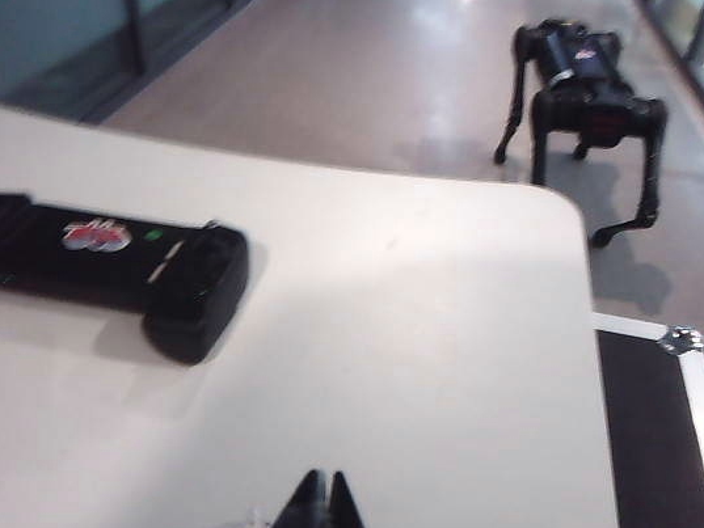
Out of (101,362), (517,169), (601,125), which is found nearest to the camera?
(101,362)

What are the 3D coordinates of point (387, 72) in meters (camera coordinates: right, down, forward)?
(0.157, -0.848, 2.616)

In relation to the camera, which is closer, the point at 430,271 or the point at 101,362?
the point at 101,362

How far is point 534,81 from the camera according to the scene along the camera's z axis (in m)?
2.615

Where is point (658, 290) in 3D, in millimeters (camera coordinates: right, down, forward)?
(798, 68, 1525)

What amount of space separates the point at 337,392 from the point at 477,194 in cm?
26.7

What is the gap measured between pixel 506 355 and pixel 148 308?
234 mm

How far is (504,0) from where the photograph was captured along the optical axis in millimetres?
3558

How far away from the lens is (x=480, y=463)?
33.9 centimetres

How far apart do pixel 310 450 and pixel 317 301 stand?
121 millimetres

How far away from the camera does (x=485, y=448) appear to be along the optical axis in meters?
0.347

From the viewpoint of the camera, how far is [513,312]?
435 mm

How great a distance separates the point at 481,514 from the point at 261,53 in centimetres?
269.4

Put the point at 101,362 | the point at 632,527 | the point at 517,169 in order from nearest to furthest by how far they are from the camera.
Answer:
the point at 101,362 → the point at 632,527 → the point at 517,169

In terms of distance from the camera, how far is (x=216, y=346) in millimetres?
401

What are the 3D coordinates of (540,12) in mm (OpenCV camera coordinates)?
(1100, -1467, 3406)

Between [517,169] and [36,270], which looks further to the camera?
[517,169]

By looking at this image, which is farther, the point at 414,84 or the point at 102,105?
the point at 414,84

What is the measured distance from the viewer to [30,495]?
318 millimetres

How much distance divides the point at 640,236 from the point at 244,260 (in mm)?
1582

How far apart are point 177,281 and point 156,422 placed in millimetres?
87

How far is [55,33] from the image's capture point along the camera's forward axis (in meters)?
1.853

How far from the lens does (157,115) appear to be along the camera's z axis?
2190mm
